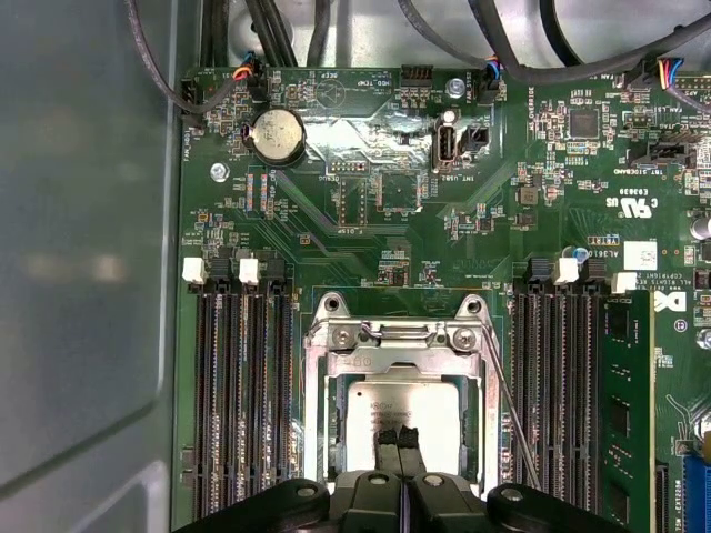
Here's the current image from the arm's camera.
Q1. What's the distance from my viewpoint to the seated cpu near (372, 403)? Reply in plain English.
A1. Roughly 16.5 centimetres.

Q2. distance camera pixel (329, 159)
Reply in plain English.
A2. The depth is 17.7 centimetres.

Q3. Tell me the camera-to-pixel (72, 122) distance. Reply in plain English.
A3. About 11.5 centimetres.

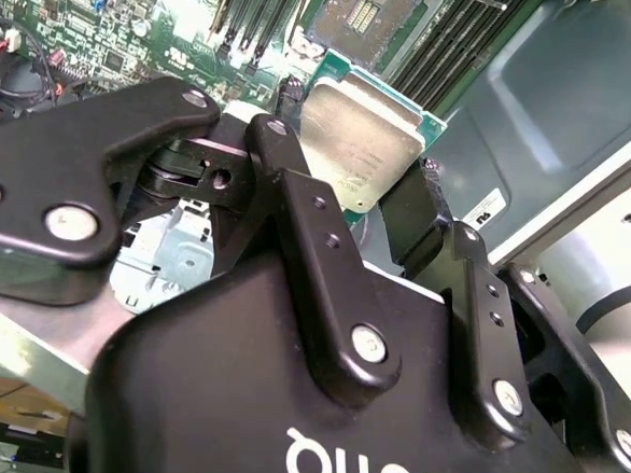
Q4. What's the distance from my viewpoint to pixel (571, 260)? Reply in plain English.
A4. Roughly 37.3 centimetres.

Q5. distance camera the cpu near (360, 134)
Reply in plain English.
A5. The depth is 14.2 centimetres.

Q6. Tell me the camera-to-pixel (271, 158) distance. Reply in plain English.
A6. About 10.2 centimetres.

